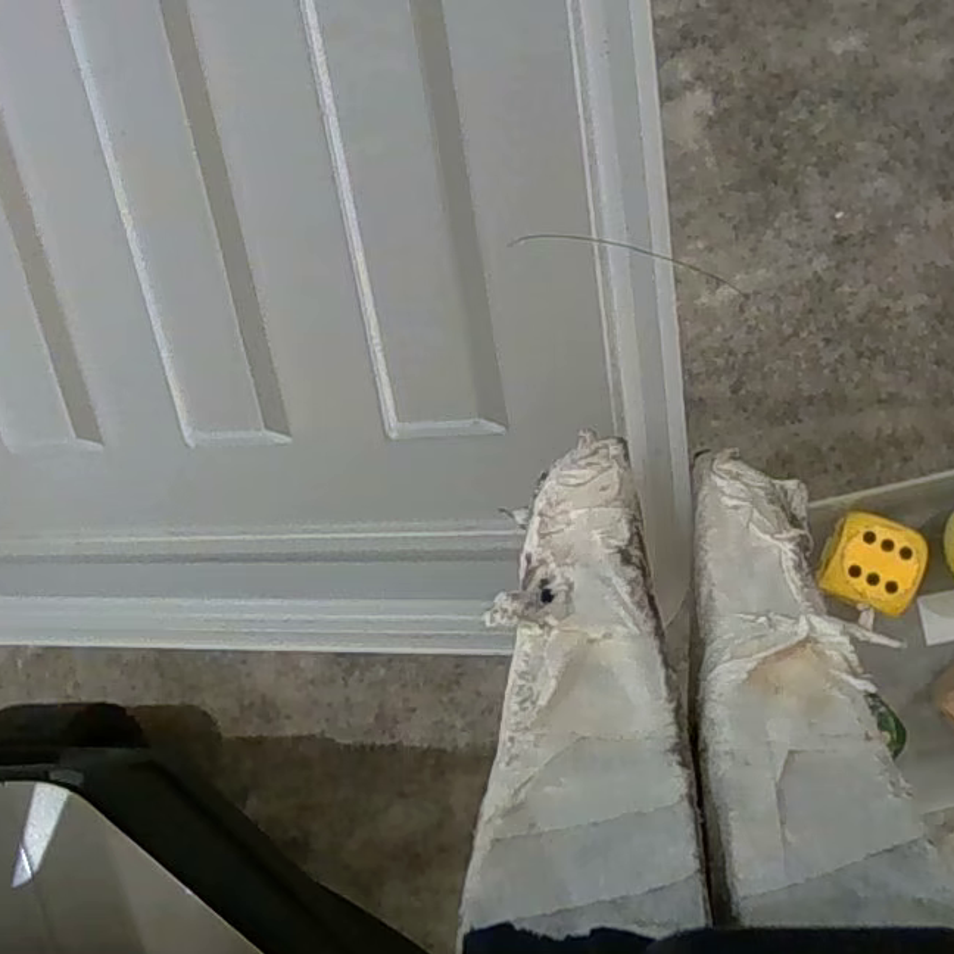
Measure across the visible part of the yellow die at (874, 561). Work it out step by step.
Physical size: about 5.2 cm
Endpoints: (859, 604), (889, 520)
Size in the image = sqrt((889 - 859)^2 + (604 - 520)^2) = 89 px
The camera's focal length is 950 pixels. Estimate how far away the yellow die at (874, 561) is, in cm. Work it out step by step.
Distance from the camera = focal length * physical size / size in the image = 950 * 5.2 / 89 = 55.5 cm
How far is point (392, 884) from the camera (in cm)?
61.3
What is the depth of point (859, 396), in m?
0.61
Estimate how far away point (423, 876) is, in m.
0.61
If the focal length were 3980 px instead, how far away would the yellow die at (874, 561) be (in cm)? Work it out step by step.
Distance from the camera = focal length * physical size / size in the image = 3980 * 5.2 / 89 = 232.5 cm
